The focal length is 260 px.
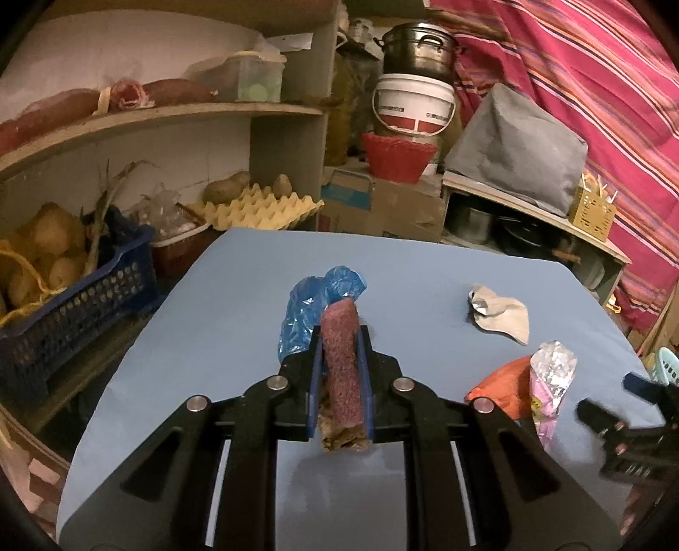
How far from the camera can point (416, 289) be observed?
318 mm

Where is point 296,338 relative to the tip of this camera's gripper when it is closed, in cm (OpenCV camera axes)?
(-2.4, 0.4, 1.2)

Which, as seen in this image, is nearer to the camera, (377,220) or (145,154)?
(145,154)

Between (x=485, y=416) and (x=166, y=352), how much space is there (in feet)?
0.823

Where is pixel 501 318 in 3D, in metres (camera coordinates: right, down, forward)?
(0.189, 0.058, 0.260)

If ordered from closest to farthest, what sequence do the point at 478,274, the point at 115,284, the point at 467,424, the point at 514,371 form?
the point at 467,424 → the point at 514,371 → the point at 115,284 → the point at 478,274

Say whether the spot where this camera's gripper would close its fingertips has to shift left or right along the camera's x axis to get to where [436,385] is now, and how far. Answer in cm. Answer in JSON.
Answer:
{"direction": "right", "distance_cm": 8.5}

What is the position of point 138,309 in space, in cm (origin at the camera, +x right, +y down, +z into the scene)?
(-30.9, 6.1, 31.3)

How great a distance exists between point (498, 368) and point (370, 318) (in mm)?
146

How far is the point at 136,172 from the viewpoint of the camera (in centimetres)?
41.6

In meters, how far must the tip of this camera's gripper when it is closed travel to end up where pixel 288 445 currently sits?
0.096

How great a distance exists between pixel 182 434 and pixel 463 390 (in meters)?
0.220

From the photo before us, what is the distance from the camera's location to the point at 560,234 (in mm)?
724

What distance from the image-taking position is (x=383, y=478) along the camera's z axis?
0.133m

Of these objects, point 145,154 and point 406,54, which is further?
point 406,54

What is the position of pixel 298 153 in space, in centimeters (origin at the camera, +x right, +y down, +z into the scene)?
(-11.9, -33.1, 68.9)

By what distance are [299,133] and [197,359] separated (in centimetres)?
65.0

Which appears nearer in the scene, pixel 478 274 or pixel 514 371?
pixel 514 371

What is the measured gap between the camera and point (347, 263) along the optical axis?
13.87 inches

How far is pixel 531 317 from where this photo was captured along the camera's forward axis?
284 millimetres

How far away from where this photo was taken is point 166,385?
0.169 metres

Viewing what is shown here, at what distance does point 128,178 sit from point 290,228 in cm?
41.2

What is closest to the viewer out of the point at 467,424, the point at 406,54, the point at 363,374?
the point at 467,424

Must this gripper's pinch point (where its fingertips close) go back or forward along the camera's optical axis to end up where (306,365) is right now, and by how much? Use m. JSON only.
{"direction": "back", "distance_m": 0.042}

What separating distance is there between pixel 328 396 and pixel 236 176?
0.734 m

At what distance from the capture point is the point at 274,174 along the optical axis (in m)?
0.751

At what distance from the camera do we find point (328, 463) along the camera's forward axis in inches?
5.54
